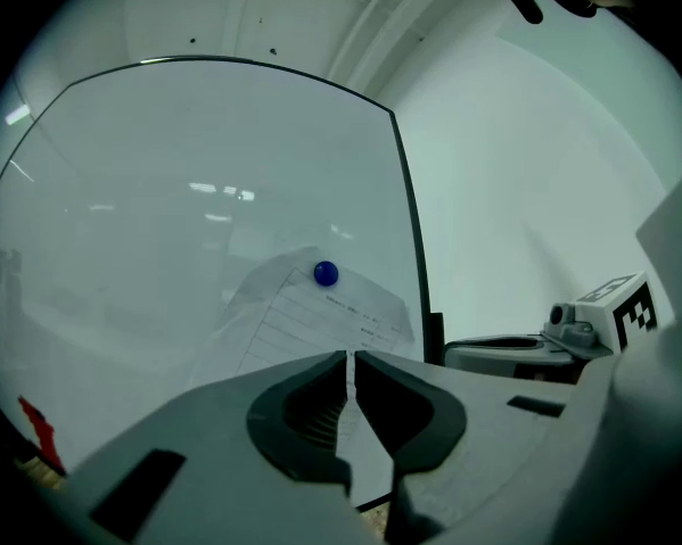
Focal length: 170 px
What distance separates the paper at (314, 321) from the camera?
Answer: about 8 inches
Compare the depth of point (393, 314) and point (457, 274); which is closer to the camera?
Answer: point (393, 314)
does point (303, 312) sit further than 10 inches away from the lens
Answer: no
